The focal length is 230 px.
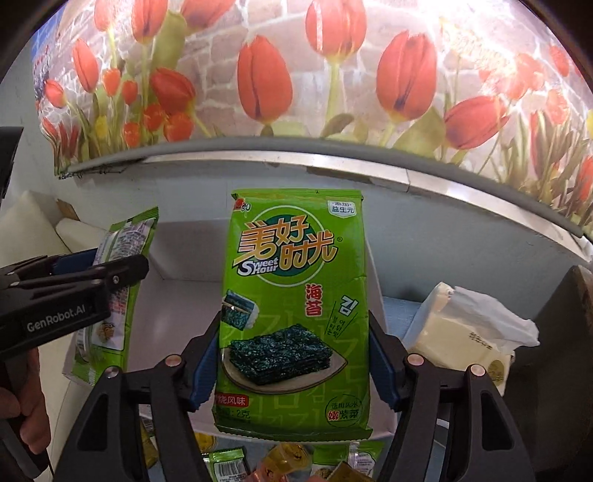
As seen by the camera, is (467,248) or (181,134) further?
(467,248)

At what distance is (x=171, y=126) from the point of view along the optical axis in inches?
9.26

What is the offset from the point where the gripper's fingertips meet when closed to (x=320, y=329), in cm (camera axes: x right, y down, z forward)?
(1.0, -0.6, -3.8)

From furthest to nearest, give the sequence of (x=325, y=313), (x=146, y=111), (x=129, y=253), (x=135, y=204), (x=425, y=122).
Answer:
1. (x=135, y=204)
2. (x=146, y=111)
3. (x=425, y=122)
4. (x=129, y=253)
5. (x=325, y=313)

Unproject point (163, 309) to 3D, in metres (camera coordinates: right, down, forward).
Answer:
(-0.178, 0.073, 0.271)

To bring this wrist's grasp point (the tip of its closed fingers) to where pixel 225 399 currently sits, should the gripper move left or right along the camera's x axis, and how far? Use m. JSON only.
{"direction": "left", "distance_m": 0.030}

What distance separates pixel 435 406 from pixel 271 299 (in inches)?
3.00

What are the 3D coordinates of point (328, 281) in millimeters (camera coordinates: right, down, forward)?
(16, 11, 99)

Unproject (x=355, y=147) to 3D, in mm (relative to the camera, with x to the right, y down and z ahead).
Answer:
(64, -111, 208)

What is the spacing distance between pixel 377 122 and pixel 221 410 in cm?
25.0

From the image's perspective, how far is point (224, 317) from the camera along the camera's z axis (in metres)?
0.093

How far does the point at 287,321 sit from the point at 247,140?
0.705ft

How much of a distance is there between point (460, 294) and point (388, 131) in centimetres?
16.4

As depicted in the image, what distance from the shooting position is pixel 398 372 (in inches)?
2.59

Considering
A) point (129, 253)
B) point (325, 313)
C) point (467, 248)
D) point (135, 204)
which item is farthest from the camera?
point (135, 204)

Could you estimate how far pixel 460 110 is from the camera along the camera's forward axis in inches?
5.52

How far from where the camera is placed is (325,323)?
9.3 cm

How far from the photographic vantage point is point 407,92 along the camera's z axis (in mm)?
152

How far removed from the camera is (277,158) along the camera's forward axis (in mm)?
301

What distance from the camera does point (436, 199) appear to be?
25.7cm

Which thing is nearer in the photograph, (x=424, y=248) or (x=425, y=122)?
(x=425, y=122)

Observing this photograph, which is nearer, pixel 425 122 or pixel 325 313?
pixel 325 313

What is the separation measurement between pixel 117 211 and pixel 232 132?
51.2 centimetres

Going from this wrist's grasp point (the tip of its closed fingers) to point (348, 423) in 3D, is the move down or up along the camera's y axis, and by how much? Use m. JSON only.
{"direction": "down", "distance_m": 0.033}

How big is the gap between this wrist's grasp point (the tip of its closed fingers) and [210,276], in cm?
21.2

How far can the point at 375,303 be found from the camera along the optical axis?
0.552 ft

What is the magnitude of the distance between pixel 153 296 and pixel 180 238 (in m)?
0.106
